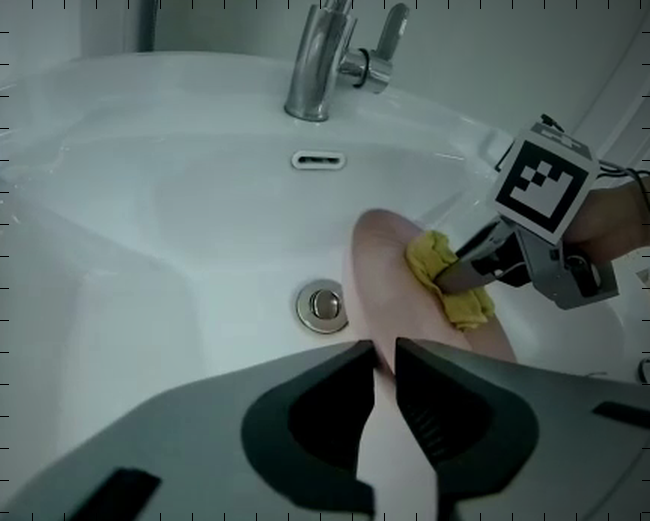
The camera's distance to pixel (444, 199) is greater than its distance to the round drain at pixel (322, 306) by 0.053 m.
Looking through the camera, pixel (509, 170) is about 0.115 m away.
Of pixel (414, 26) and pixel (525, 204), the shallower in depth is pixel (525, 204).
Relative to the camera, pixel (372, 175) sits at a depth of 0.236 m.
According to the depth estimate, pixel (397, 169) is 0.241 m from the camera.
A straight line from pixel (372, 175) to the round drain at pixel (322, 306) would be 0.154 m long.
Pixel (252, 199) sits 0.214 m from the camera.
